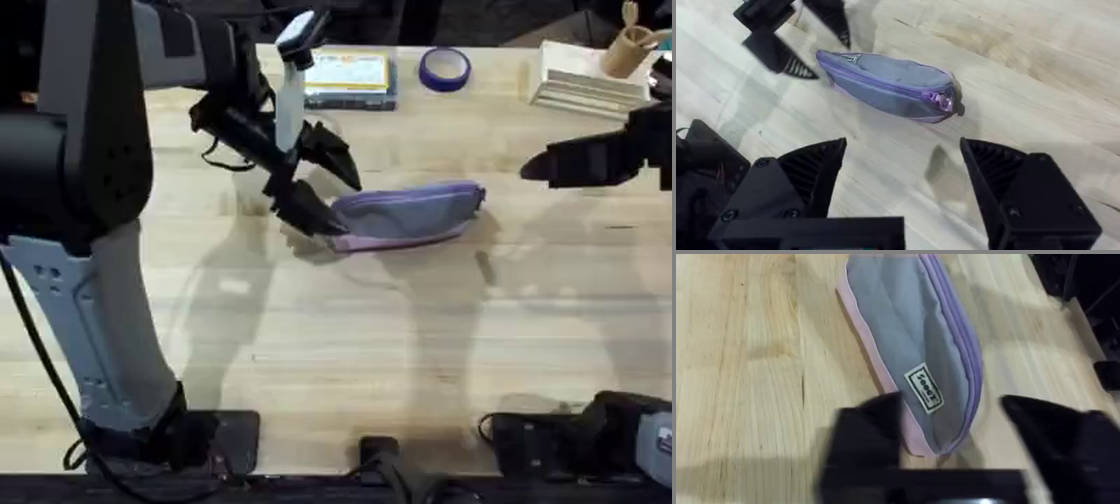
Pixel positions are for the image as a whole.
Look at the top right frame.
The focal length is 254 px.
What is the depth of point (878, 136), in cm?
42.6
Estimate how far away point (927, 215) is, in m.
0.387
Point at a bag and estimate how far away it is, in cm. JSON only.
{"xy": [892, 83], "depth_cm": 31.9}
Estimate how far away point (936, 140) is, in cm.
39.1
